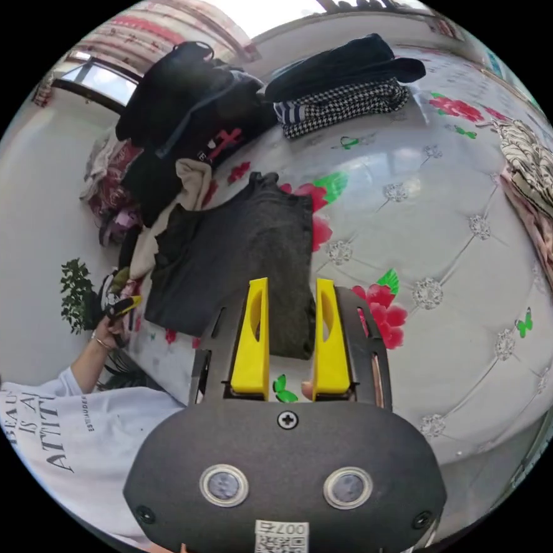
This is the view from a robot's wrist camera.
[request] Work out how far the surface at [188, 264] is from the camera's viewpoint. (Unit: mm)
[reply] 401 mm
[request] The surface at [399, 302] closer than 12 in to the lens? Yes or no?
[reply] yes
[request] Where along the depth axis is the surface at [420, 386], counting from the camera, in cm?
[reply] 11.5 cm
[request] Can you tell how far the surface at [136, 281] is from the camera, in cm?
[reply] 65.5 cm
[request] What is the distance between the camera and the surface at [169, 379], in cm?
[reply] 33.3 cm
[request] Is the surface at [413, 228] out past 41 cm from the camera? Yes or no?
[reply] no
